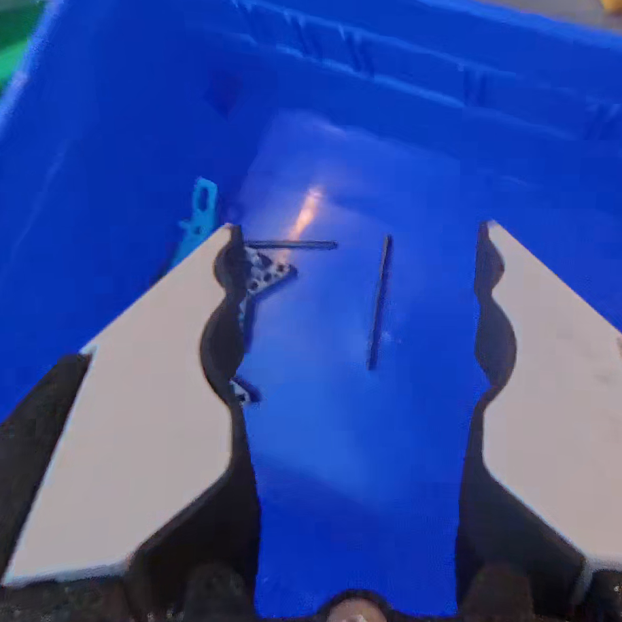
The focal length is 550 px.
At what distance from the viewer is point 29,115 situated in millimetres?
205

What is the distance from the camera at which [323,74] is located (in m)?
0.23

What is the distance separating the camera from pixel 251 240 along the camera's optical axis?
0.28 metres

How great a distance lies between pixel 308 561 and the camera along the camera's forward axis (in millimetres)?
249

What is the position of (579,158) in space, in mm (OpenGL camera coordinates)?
(108, 61, -204)

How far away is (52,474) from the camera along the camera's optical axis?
7.7cm

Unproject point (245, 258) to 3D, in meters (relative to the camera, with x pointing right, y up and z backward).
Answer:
(-0.030, 0.027, -0.272)

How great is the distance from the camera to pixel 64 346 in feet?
0.83

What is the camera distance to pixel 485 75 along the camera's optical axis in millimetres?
182

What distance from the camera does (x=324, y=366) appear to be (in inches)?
10.37

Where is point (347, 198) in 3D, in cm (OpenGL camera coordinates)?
(2.0, 5.7, -26.8)

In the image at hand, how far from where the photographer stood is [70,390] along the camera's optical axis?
89 millimetres
